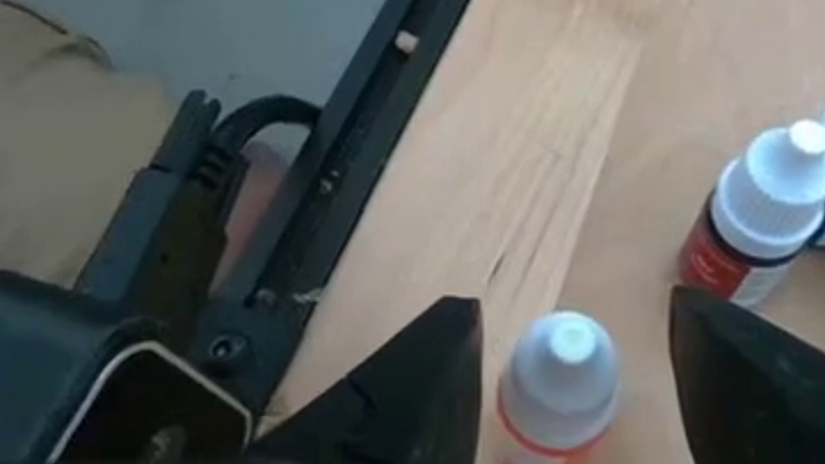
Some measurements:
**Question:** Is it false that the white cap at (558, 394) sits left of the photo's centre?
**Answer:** Yes.

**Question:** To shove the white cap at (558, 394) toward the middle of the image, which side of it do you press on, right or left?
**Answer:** Right.

